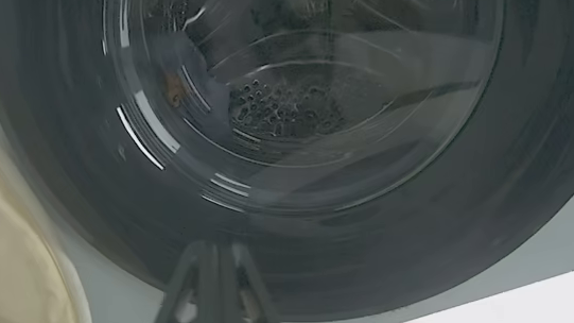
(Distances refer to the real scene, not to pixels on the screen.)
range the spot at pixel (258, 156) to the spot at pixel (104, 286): 22.2 centimetres
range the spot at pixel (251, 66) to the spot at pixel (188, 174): 11.7 centimetres
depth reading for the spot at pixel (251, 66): 47.6 centimetres
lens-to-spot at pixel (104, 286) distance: 53.9 centimetres
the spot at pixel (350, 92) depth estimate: 47.4 centimetres
